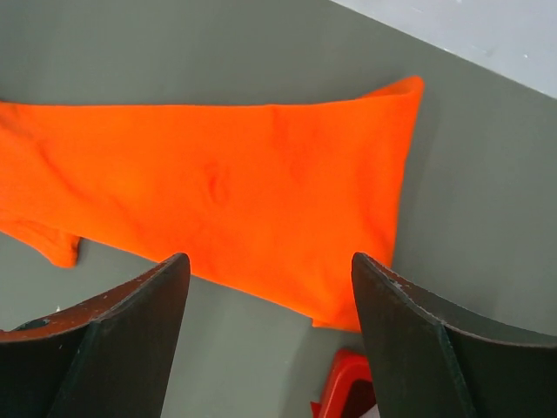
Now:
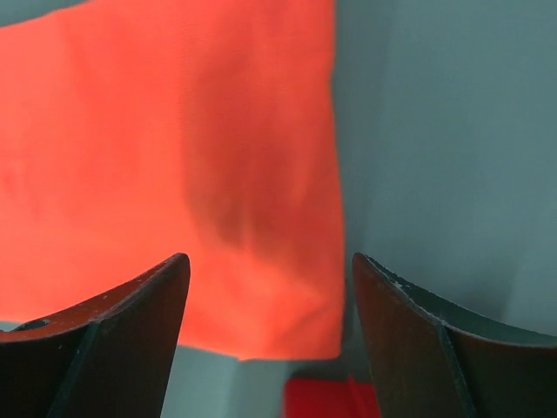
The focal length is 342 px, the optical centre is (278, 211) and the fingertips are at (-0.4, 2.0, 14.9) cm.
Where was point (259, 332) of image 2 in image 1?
[332, 304]
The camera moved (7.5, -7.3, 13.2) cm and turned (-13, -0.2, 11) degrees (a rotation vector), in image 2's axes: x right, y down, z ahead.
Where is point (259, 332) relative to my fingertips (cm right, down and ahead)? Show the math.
Match in image 1: (332, 304)
Lens distortion: small
Corrected for the turn = (332, 304) rotated by (13, 0.2, -11) degrees = (340, 213)
Disparity in y = 213 − 332 = -119 px
Pixels from centre = 213 − 211 = 2 px
Depth = (focal length × move down − pixels from centre × move ahead) ÷ disparity = (342 × (-7.3) − 2 × 13.2) ÷ (-119) = (-2496.6 − 26.4) ÷ (-119) = -2523 ÷ (-119) = 21.2 cm
Right of the camera = (x − centre x) × depth ÷ focal length = (259 − 278) × 21.2 ÷ 342 = -1.2 cm
Down from the camera = (y − centre y) × depth ÷ focal length = (332 − 211) × 21.2 ÷ 342 = 7.5 cm
From the fingertips = (right, down, depth) − fingertips = (-1.2, 7.5, 21.2) − (-0.4, 2.0, 14.9) = (-0.8, 5.5, 6.3) cm
Between the fingers? no
